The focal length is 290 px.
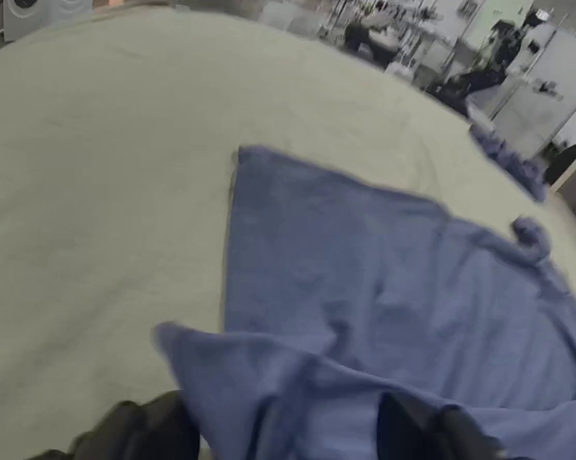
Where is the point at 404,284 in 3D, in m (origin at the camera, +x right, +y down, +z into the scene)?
(0.095, 0.042, 0.224)

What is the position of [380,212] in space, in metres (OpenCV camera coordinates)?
(0.090, -0.018, 0.277)

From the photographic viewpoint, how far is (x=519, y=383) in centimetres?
19.8

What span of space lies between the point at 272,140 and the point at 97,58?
338mm

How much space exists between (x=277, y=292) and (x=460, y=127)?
0.866 metres

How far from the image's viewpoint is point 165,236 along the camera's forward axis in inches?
7.48

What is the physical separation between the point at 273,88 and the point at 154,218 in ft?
1.019

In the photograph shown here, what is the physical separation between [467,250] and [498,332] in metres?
0.100

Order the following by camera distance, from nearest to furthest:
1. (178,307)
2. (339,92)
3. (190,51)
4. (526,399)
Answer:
(178,307)
(526,399)
(190,51)
(339,92)

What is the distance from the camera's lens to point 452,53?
10.989 feet

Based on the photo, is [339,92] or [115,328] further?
[339,92]

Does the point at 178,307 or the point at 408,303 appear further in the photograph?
the point at 408,303

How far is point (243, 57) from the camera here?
489 millimetres

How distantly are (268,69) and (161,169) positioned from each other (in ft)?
1.131

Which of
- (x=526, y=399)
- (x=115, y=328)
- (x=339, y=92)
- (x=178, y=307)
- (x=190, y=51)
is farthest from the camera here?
(x=339, y=92)

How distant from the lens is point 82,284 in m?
0.147

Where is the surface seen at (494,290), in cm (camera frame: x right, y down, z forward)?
(23.0, 6.1, 27.1)

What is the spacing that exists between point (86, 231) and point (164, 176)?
0.257ft

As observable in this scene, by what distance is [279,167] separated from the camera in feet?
0.904

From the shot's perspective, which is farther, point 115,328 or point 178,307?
point 178,307

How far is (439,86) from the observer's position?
89.90 inches

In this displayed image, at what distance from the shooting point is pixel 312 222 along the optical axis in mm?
239

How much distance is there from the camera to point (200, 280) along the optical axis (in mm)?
178
